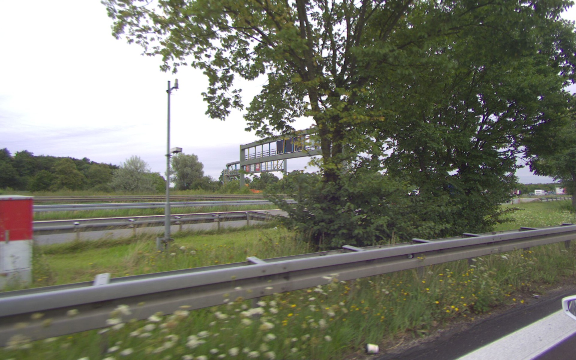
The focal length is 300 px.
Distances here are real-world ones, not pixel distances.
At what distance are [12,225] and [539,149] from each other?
13789 mm

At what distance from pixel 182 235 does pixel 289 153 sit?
97.0ft

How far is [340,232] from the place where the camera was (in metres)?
5.05

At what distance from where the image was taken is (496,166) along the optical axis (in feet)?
35.3

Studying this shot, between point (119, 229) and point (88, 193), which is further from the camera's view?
point (88, 193)

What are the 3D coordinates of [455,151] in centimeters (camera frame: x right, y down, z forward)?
(642, -116, 1145)

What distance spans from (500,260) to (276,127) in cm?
562

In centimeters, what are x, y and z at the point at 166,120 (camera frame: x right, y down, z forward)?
(-284, -137, 679)

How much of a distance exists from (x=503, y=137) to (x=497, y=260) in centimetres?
706

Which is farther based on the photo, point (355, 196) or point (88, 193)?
point (88, 193)

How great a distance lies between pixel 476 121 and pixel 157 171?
39.5 metres

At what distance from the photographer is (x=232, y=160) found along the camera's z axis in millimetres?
67014

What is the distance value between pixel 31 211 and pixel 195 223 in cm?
476

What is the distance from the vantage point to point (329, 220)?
17.1 ft

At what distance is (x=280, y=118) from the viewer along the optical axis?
7719mm

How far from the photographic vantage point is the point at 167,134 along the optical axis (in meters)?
6.86

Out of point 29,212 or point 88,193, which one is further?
point 88,193

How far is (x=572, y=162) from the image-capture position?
87.3 feet

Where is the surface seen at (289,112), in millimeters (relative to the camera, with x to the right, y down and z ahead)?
(-19, -2193, 9607)

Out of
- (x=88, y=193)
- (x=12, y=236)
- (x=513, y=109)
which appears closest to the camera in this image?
(x=12, y=236)

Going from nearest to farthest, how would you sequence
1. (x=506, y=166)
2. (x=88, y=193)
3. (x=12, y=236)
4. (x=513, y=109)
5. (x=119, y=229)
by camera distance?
(x=12, y=236) → (x=119, y=229) → (x=513, y=109) → (x=506, y=166) → (x=88, y=193)

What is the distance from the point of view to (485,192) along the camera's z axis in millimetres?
9796

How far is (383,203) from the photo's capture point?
593 centimetres
